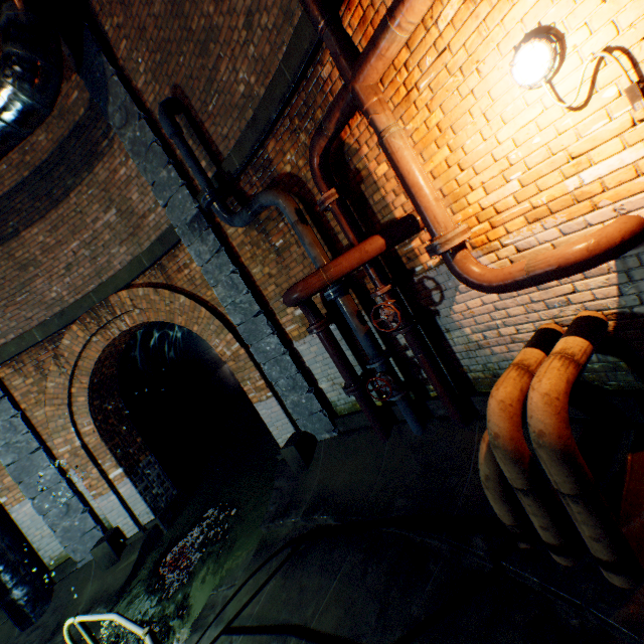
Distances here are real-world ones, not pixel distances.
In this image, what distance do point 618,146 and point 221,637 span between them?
217 inches

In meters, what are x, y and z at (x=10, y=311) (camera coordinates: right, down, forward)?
(-6.16, -0.21, 6.37)

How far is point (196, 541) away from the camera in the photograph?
6137 mm

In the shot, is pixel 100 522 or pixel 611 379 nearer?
pixel 611 379

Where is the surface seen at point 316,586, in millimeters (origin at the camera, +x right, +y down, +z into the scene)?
(-59, 2796, 3408)

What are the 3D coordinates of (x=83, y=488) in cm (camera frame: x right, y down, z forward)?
(-487, 339, 656)

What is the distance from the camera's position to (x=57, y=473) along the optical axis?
6.32m

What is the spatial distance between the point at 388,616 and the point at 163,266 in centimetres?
590

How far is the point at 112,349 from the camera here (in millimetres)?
6824

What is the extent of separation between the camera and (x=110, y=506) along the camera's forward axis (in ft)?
21.5

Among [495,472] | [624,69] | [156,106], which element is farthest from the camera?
[156,106]

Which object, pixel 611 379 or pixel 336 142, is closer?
pixel 611 379

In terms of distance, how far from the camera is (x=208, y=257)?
5.27 metres

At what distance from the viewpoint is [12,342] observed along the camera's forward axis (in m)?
6.29

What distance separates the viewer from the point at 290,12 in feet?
10.4

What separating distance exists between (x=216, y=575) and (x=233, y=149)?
620cm

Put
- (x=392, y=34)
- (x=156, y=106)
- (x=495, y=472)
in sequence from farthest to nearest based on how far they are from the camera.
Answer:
(x=156, y=106) > (x=495, y=472) > (x=392, y=34)

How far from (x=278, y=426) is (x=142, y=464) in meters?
3.64

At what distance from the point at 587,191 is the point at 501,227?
625 millimetres

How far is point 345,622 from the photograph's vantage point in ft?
9.43

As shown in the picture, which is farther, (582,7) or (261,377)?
(261,377)

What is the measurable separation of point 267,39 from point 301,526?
5999 mm

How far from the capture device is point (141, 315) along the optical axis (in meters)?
6.30
